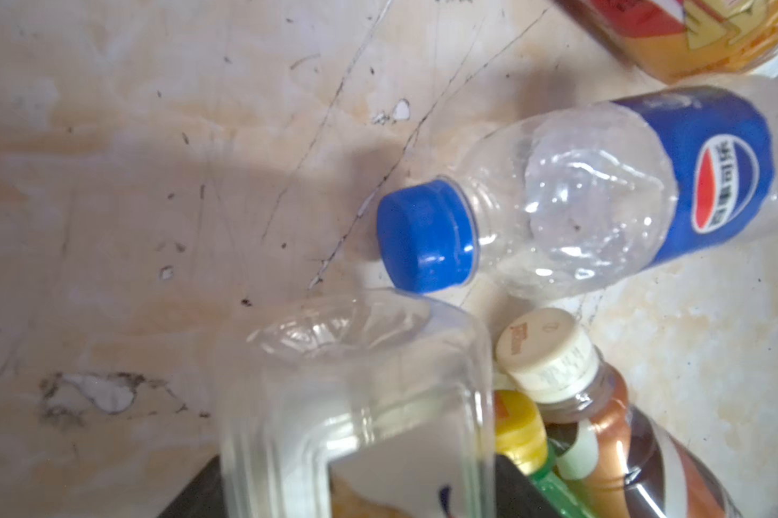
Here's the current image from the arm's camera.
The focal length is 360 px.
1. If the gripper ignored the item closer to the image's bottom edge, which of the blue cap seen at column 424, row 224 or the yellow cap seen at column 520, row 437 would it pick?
the blue cap
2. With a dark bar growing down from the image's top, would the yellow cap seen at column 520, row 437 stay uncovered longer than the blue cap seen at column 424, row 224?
yes
